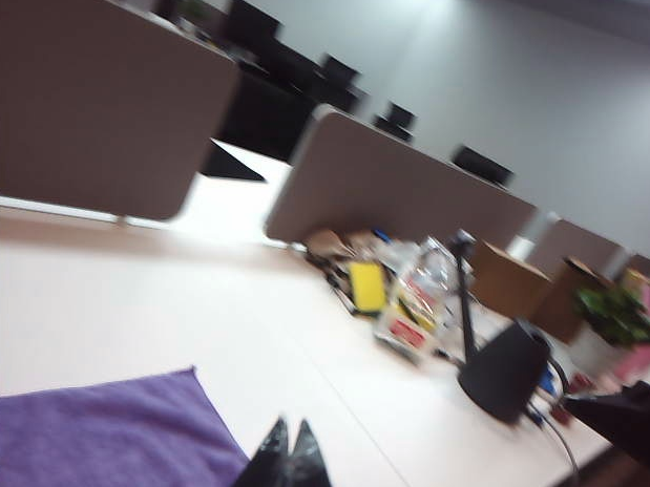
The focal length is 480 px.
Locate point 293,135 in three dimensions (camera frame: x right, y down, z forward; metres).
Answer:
(-0.177, -0.608, 2.701)

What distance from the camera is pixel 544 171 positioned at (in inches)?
158.60

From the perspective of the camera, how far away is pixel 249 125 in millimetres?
2513

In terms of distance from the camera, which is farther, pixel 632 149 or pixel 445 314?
pixel 632 149

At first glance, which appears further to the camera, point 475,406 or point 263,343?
point 475,406

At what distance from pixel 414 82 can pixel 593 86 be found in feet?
5.719

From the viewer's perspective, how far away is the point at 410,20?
4970 millimetres

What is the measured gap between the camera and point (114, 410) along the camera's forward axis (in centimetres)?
50.8

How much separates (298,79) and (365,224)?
5.329 feet

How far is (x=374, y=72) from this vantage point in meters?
5.074

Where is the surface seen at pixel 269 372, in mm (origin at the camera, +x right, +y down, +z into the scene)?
(-82, 190, 705)

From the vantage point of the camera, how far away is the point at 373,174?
1.121 meters

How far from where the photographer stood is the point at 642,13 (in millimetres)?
3645

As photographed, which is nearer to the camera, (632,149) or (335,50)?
(632,149)

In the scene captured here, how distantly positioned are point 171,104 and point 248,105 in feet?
5.812

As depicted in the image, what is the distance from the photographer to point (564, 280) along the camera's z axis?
60.94 inches

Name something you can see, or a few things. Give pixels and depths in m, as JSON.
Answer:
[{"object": "cloth", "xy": [103, 437], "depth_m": 0.480}]

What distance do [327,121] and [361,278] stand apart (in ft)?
1.119
